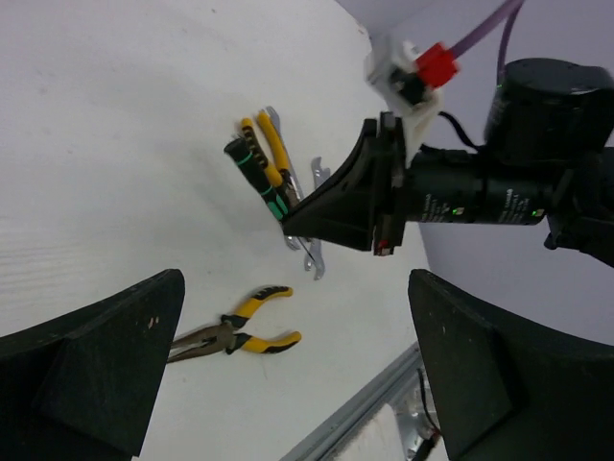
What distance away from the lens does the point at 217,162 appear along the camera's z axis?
37.7 centimetres

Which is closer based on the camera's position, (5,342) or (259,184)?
(5,342)

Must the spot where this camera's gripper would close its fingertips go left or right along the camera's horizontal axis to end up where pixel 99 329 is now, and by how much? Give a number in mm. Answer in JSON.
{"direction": "left", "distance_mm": 46}

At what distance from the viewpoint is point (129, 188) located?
11.49 inches

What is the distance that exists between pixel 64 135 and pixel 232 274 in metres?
0.175

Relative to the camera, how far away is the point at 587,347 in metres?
0.069

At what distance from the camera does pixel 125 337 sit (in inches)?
4.07

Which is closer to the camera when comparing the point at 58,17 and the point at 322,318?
the point at 58,17

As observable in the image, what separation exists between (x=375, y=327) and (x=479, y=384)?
0.490 metres

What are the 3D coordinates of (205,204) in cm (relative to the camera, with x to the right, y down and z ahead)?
(-9.7, -3.0, 35.2)

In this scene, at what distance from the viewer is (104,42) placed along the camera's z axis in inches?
11.99

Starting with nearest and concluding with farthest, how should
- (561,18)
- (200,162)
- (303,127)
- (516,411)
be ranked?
(516,411) < (200,162) < (303,127) < (561,18)

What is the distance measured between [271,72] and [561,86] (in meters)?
0.374

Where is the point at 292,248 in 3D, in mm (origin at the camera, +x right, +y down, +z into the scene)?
(-20, 15, 441)

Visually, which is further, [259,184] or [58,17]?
[259,184]

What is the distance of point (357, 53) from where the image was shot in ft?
2.638

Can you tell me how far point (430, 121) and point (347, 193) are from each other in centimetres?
7.9

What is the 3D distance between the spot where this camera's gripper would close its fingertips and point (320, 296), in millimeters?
324

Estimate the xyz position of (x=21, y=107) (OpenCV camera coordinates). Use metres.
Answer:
(-0.189, -0.084, 0.243)

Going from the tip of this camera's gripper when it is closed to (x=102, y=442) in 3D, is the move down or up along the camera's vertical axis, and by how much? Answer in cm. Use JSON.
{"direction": "down", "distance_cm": 3.5}

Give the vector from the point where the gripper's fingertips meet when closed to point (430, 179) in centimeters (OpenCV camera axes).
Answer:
(9.2, -5.7, 11.6)

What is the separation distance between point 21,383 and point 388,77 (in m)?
0.214

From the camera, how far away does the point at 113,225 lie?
274 mm

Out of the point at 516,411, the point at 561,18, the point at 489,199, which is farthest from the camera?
the point at 561,18

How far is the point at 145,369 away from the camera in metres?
0.115

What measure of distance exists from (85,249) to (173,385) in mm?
118

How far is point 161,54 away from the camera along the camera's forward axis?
35.3cm
